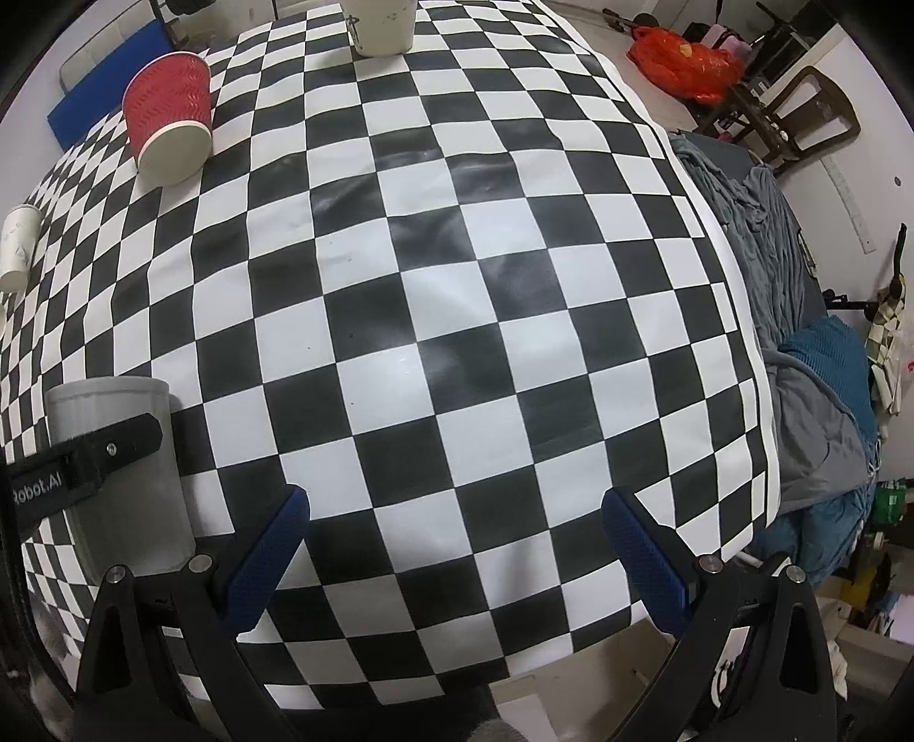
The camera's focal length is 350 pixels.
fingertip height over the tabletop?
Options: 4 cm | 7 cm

4 cm

